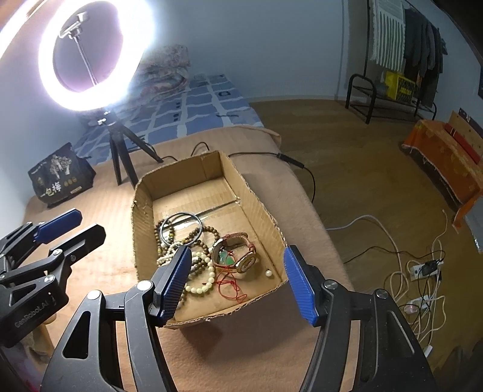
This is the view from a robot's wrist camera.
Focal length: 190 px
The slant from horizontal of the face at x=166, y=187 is 80 degrees.
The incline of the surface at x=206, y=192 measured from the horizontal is 2 degrees.
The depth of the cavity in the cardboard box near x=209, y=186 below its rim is 55 millimetres.
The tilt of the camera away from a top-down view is 43 degrees.
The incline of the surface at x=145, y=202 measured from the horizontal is 81 degrees.
